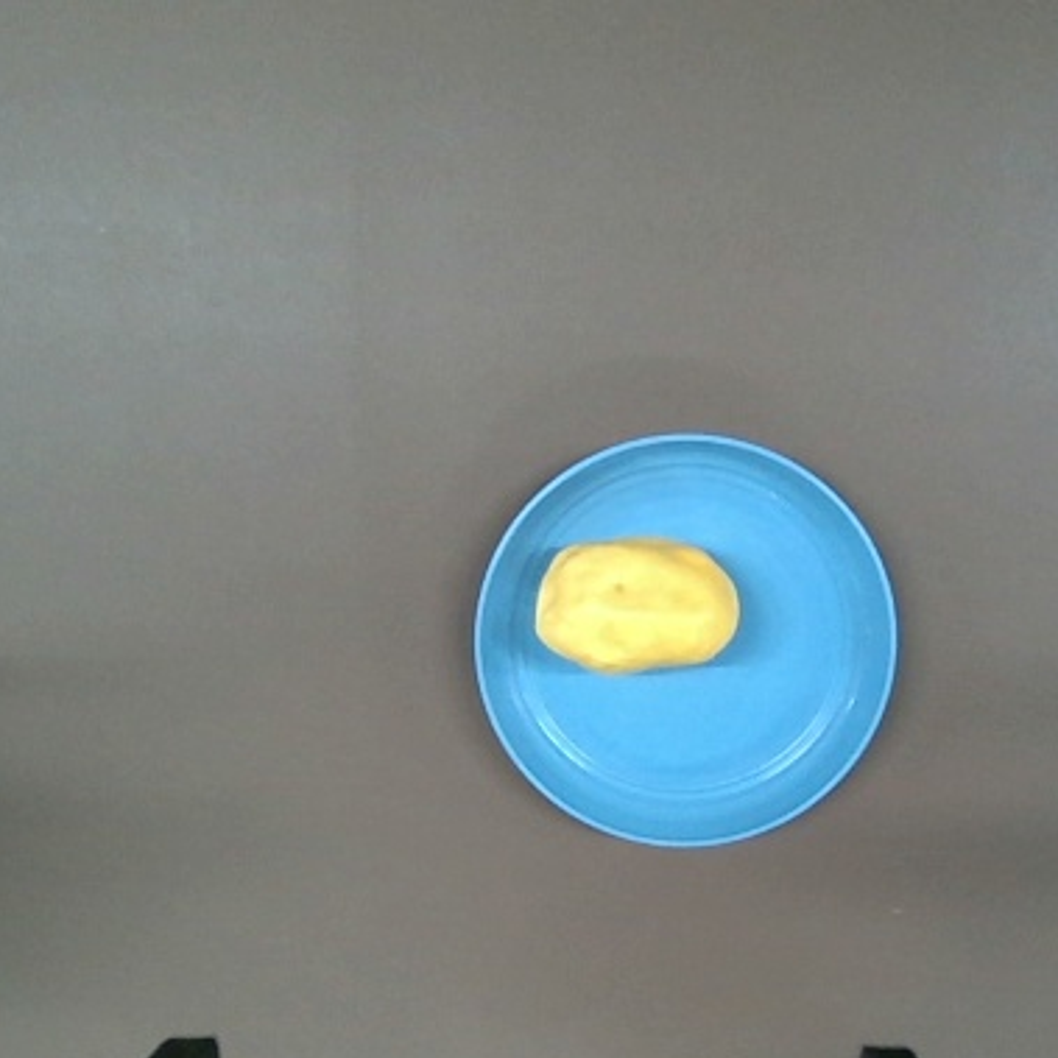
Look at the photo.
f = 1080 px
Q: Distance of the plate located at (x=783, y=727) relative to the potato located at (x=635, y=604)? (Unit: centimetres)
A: 11.5
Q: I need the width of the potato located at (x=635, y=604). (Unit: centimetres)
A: 5.8
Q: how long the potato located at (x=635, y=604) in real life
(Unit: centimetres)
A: 9.0
